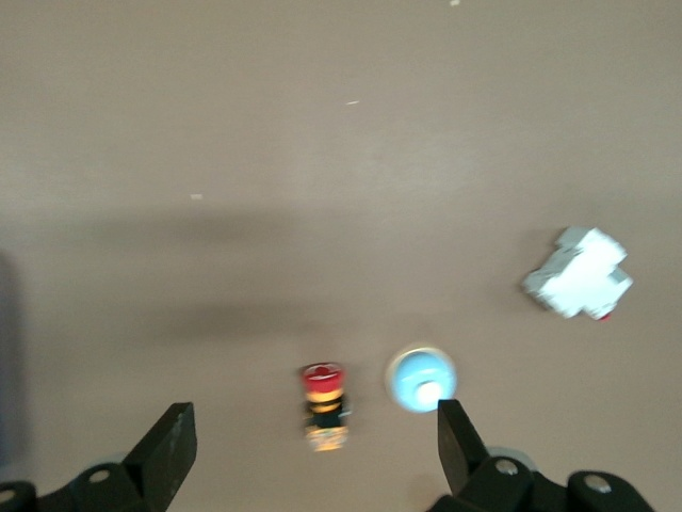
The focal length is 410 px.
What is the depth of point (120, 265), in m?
0.38
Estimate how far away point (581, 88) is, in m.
0.39
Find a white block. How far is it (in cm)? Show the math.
Pixel: (578, 275)
Edges: (554, 312), (612, 238)
Size in pixels = sqrt((612 - 554)^2 + (312 - 238)^2) = 94 px
Actual size: about 8.5 cm
Depth = focal length * actual size / size in pixels = 410 * 8.5 / 94 = 37.1 cm
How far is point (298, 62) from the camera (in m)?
0.37
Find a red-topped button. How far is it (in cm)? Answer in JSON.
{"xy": [323, 405], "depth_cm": 38.8}
